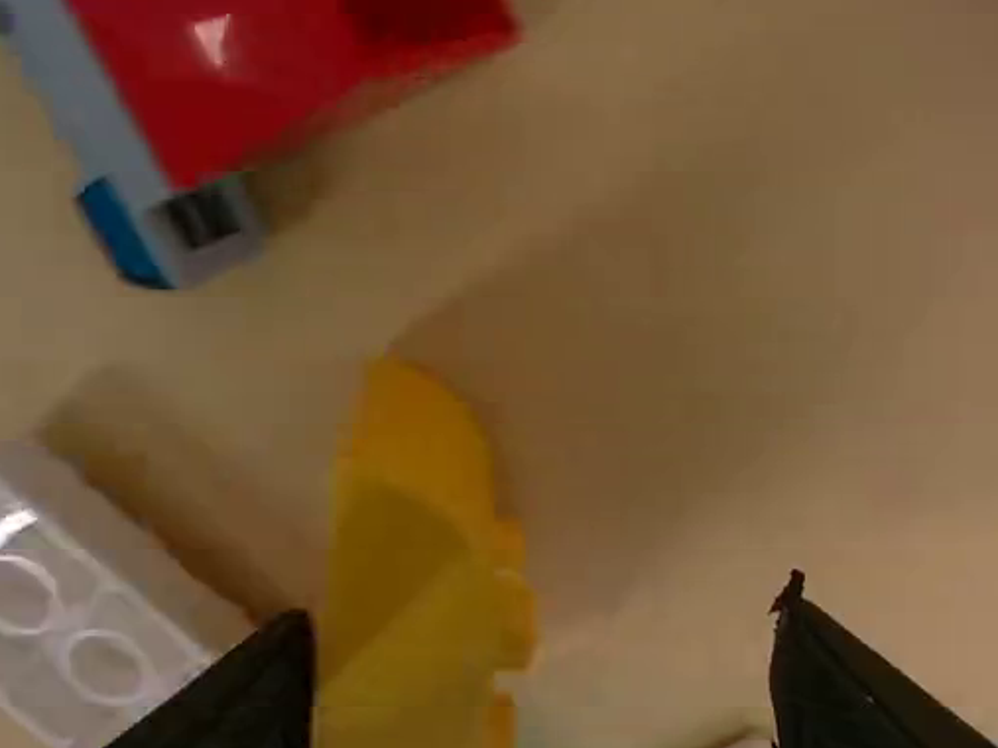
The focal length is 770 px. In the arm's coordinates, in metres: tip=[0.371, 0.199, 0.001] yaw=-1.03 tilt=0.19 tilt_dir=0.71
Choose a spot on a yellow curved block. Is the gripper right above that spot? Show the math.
Yellow curved block: pixel (428, 615)
Going straight down, the gripper lands at: (550, 556)
Error right in the picture ≈ -0.013 m
Error up in the picture ≈ 0.010 m (measured in the arm's xy plane; from this camera angle, the point appears below the landing spot)
Picture right, in the arm's axes = (cos(yaw), sin(yaw)) = (cos(-1.03), sin(-1.03)) = (0.515, -0.857)
Picture up, in the arm's axes = (-sin(yaw), cos(yaw)) = (0.857, 0.515)
Move = error right × picture right + error up × picture up = -0.013 × (0.515, -0.857) + 0.010 × (0.857, 0.515) = (0.002, 0.016) m
New position = tip + move = (0.371, 0.199) + (0.002, 0.016) = (0.373, 0.215) m
Length of the move = √(0.002² + 0.016²) = 0.016 m
Lined up (within 0.02 m)? 0.016 < 0.02, so yes
